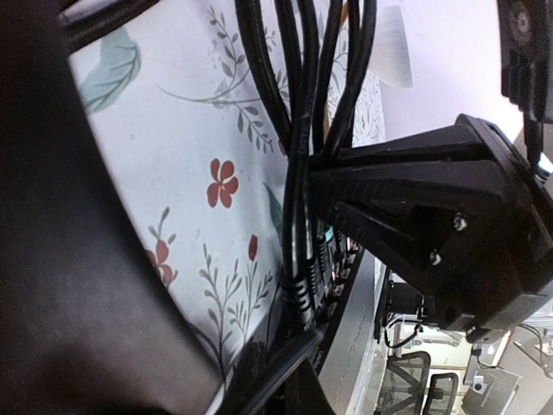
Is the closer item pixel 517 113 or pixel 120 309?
pixel 120 309

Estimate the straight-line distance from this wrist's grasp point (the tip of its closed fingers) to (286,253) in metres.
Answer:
0.037

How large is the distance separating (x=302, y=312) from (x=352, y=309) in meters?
0.054

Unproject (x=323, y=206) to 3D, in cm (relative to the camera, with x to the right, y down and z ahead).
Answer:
(2.0, 0.1, 11.6)

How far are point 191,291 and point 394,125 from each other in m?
0.632

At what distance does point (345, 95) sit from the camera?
0.113 metres

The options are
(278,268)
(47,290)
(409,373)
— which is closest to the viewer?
(47,290)

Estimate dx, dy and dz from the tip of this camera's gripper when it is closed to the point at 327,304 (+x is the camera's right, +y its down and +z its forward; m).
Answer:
(0.026, -0.002, 0.044)

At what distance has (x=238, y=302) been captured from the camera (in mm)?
99

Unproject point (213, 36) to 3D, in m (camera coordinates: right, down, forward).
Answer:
(-0.020, -0.055, 0.086)

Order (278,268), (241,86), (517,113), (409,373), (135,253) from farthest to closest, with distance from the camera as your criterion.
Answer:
(409,373) → (517,113) → (278,268) → (241,86) → (135,253)

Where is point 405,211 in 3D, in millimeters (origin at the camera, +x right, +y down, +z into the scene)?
(61, 4, 128)

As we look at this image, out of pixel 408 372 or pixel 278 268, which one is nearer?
pixel 278 268

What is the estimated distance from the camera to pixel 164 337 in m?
0.069

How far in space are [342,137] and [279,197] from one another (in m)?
0.038

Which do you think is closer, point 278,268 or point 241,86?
point 241,86

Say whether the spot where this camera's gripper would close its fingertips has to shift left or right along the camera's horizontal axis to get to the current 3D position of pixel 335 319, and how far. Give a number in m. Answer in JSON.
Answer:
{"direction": "right", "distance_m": 0.029}

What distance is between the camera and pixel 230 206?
0.096 m

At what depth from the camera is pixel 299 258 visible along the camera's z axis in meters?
0.111

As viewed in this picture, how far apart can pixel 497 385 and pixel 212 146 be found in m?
1.021

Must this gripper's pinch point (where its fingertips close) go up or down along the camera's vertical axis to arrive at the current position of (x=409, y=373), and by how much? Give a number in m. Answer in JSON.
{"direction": "down", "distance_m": 0.884}

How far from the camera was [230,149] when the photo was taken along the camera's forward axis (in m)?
0.096

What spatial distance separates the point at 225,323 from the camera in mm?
93

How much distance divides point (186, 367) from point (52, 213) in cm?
5.7

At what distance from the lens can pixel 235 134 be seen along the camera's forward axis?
0.324 feet

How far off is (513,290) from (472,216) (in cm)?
3.2

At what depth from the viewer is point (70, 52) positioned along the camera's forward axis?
0.044 metres
